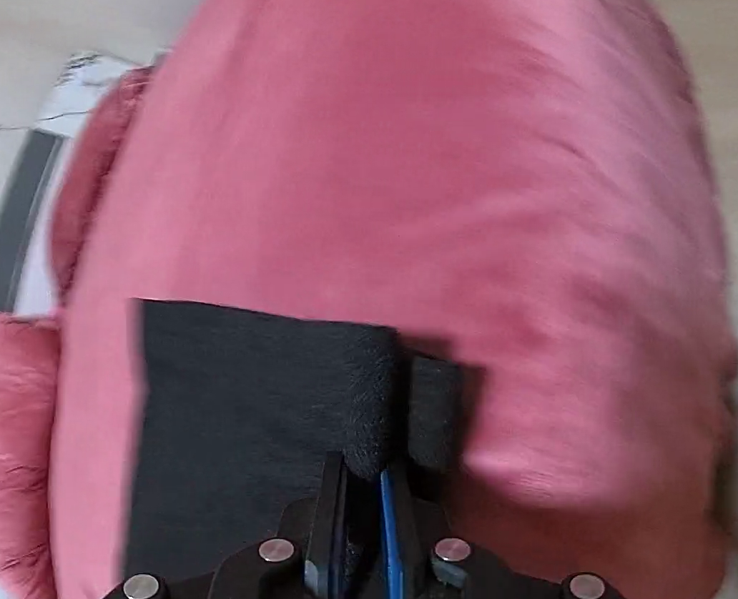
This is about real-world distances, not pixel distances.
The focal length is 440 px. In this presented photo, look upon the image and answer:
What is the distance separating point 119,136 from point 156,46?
117.7cm

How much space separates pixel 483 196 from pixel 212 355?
126 mm

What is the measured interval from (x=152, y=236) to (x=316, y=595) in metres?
0.461

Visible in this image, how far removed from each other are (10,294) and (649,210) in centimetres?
198.8

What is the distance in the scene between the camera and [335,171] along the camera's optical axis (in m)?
0.219

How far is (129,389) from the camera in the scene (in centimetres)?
38.9

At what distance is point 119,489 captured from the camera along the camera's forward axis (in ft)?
1.248

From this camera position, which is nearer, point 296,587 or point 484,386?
point 296,587

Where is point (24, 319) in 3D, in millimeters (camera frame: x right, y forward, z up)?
(-986, 976, -32)

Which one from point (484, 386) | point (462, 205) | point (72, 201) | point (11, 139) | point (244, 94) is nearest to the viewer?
point (484, 386)

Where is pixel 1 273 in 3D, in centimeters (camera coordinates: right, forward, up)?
(-150.6, 134.0, 15.2)

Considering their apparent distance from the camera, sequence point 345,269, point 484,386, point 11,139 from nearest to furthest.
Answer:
1. point 484,386
2. point 345,269
3. point 11,139

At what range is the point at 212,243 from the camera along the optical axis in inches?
11.92

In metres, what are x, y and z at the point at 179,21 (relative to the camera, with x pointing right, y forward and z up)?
(-0.822, 1.540, 1.262)

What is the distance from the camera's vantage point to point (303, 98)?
0.874ft

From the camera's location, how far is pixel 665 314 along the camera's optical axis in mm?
104

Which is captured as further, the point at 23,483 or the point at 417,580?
the point at 23,483

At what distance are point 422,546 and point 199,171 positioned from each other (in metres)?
0.382

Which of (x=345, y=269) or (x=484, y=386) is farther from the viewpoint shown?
(x=345, y=269)

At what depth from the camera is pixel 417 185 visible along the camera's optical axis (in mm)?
176

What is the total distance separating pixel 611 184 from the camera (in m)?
0.117

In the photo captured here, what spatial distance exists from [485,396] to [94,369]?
64.3 cm

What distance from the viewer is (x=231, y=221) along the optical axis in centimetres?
29.0
